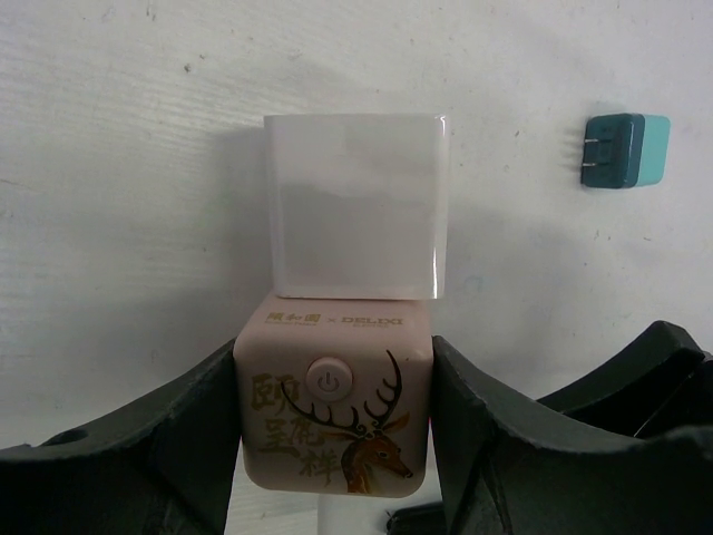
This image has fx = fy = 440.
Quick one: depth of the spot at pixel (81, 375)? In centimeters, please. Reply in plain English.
About 15.0 cm.

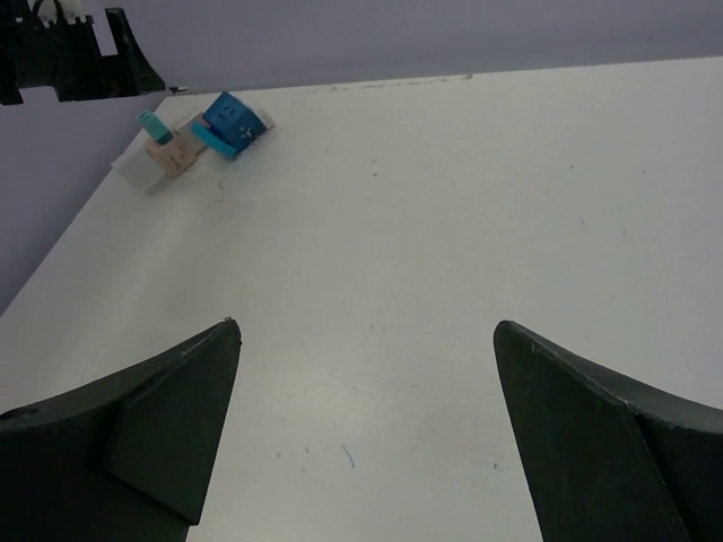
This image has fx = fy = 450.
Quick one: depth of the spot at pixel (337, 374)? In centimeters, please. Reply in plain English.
About 47.0 cm.

